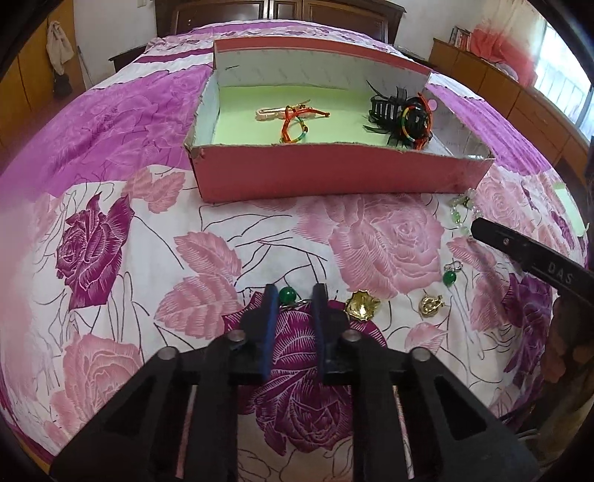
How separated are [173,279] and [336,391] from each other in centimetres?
10.3

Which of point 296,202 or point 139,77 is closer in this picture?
point 296,202

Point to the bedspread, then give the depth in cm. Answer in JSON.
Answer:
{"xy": [111, 208], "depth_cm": 13.2}

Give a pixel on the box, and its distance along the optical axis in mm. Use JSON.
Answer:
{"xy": [333, 173], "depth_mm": 138}

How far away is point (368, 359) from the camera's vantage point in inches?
2.48

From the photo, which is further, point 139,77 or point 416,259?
point 139,77

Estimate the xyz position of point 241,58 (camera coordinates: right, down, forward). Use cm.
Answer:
(-5.4, -18.8, 18.1)

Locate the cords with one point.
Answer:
(293, 123)

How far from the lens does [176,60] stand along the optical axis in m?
0.471

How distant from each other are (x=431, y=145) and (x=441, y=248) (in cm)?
15.1

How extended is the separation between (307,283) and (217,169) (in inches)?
3.22

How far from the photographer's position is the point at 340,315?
9.1 cm

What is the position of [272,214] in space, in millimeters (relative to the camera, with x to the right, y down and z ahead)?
(-13, -14, 144)

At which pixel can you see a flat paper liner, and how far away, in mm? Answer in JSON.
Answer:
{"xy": [252, 111], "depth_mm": 221}

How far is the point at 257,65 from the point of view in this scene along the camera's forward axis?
0.193 meters

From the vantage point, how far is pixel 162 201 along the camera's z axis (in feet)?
0.455

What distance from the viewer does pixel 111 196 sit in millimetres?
139

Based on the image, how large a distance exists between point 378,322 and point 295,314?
46 millimetres

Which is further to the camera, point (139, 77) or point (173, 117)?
point (139, 77)

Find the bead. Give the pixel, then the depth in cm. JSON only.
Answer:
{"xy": [288, 295], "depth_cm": 11.4}

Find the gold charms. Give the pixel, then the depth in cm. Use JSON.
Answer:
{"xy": [361, 306], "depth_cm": 11.6}

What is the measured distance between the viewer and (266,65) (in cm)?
19.6

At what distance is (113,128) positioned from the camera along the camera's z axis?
0.640ft
